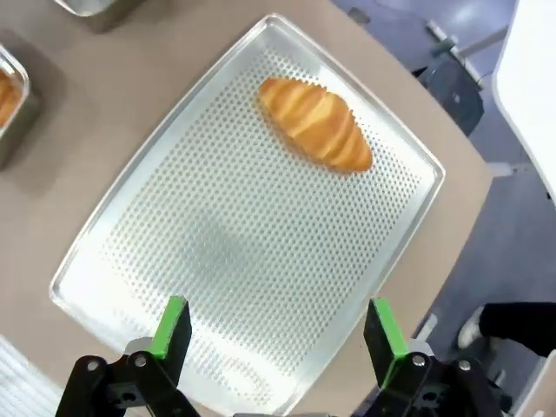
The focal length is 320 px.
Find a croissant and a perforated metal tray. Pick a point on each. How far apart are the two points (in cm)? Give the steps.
Croissant: at (314, 124), depth ≈ 29.8 cm
Perforated metal tray: at (175, 261), depth ≈ 31.1 cm
Difference in the image plane ≈ 19.6 cm
Depth difference = 31.1 − 29.8 = 1.3 cm
Total distance = √(difference in the image plane² + depth difference²) = √(19.6² + 1.3²) = 19.6 cm
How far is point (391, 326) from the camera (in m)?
0.107
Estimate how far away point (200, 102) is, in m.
0.315
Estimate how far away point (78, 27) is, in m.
0.278
